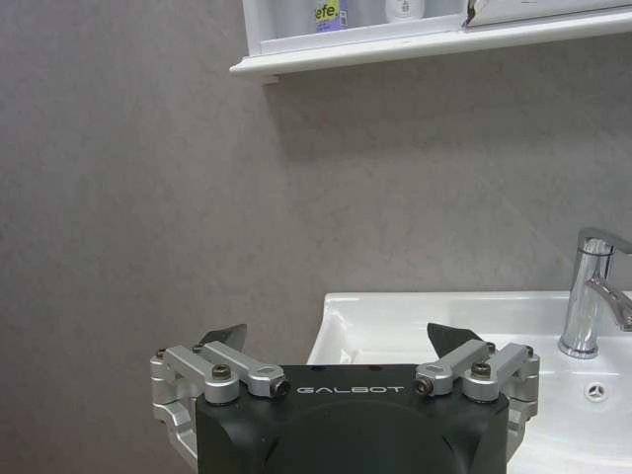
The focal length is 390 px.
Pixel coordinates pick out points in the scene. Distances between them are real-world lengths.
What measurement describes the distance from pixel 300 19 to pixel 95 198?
49.8cm

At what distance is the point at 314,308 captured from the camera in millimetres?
717

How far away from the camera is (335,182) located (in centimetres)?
63.9

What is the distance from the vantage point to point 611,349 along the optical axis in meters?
0.578

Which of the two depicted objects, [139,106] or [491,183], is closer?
[491,183]

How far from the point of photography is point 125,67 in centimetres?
64.6

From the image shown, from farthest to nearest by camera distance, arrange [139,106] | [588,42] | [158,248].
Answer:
[158,248] > [139,106] > [588,42]

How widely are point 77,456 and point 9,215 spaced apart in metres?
0.633

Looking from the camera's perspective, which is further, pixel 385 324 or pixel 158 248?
pixel 158 248

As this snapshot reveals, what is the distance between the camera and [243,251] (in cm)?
70.9

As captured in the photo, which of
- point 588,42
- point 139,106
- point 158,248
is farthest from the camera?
point 158,248

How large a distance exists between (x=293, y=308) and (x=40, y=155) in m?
0.560

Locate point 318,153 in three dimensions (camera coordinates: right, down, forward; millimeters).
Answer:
(1, -144, 630)

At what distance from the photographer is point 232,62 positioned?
615mm

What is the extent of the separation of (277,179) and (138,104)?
0.903 ft

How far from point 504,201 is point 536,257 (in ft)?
0.352

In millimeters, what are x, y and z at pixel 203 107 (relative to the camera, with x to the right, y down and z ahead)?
(-191, -225, 643)

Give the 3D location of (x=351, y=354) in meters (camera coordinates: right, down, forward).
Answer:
(0.054, 0.183, 0.629)

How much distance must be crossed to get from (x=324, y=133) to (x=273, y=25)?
0.172 metres

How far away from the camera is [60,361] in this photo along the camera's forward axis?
875mm

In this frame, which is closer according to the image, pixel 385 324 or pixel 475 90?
pixel 475 90

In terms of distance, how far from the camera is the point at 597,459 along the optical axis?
0.521 metres

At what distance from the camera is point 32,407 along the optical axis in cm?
93.8
